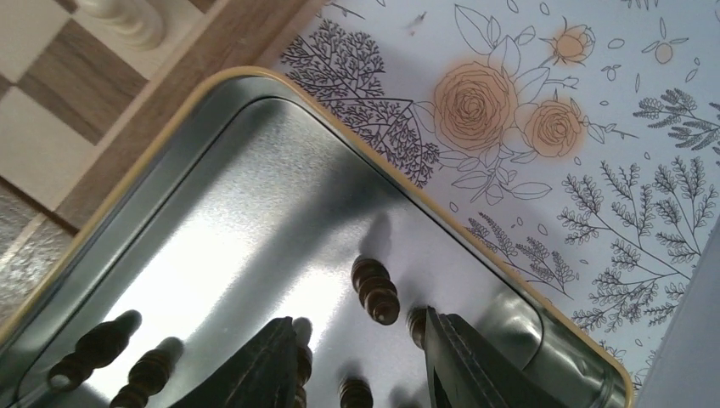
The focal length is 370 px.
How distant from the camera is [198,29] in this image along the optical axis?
125 millimetres

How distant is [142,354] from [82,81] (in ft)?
0.374

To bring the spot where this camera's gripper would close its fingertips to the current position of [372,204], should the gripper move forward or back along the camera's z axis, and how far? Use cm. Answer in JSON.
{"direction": "forward", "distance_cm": 6.7}

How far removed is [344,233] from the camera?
163 millimetres

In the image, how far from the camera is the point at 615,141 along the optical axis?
0.176m

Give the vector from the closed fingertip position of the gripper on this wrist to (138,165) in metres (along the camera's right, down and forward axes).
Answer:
(-0.063, -0.045, 0.004)

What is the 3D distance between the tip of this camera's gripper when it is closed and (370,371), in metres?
0.090

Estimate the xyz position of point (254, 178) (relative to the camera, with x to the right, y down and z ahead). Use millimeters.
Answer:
(-45, -12, 154)

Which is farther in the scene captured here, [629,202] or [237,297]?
[629,202]

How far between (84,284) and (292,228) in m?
0.088

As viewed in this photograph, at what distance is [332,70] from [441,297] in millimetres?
114

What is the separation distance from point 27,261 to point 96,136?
0.051 m

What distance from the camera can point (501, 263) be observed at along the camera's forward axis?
0.116 meters

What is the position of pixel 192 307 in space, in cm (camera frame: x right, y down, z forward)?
(-7.4, 4.4, 15.9)

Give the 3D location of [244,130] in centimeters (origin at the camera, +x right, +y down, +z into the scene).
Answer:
(-4.9, -3.2, 15.1)

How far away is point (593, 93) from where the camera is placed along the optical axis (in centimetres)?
17.1

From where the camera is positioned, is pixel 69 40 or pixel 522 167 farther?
pixel 522 167

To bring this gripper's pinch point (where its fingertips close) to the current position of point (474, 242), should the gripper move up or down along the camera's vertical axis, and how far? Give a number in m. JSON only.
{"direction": "up", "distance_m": 0.023}

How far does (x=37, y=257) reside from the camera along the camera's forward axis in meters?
0.128

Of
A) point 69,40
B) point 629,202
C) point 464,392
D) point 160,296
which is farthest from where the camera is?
point 629,202

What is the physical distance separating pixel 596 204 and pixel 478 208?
0.062 meters

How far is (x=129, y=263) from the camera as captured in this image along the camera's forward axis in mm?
153

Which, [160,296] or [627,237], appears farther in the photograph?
[627,237]

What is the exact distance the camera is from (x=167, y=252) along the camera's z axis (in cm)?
15.4

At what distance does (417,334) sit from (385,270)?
0.036 metres

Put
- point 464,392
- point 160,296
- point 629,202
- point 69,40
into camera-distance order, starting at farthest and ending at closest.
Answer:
1. point 629,202
2. point 160,296
3. point 69,40
4. point 464,392

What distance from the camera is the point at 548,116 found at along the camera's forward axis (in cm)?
17.0
